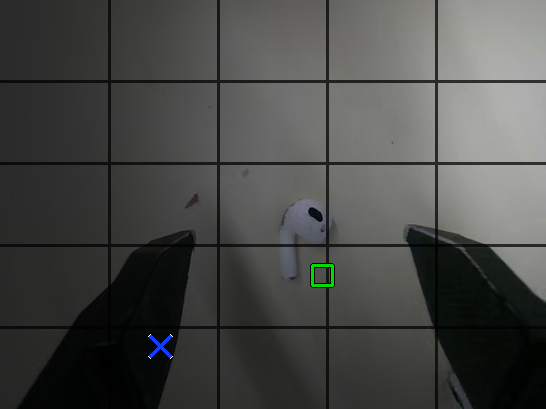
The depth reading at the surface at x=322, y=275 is 125 millimetres.
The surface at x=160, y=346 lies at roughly 72 millimetres from the camera.
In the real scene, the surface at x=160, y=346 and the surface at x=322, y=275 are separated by 68 millimetres, point to point.
